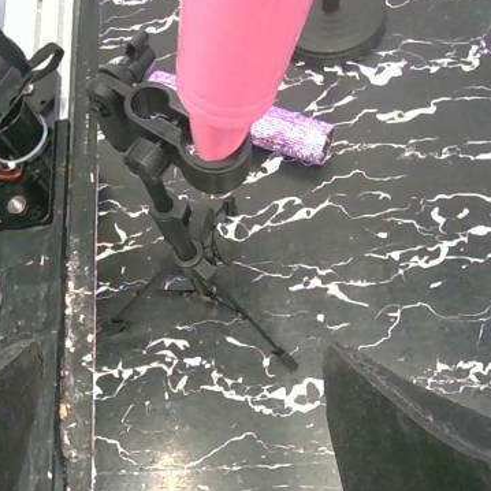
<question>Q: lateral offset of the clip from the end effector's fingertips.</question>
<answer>From here, 1.4 centimetres left.</answer>
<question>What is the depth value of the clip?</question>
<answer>The clip sits about 22.2 centimetres away.</answer>
